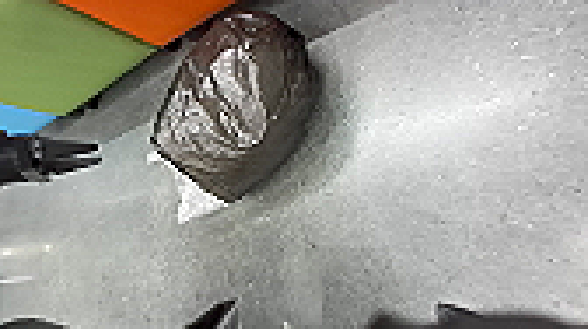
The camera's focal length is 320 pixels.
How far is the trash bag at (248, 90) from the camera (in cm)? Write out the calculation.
True size ≈ 31.4 cm
Edge pixels: (186, 174), (293, 31)
Apparent size = √((293 − 186)² + (174 − 31)²) = 179 px
Depth = focal length × true size ÷ apparent size = 320 × 31.4 ÷ 179 = 56.1 cm
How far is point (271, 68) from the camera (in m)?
0.52
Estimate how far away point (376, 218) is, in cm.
57.3
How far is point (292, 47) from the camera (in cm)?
54.1
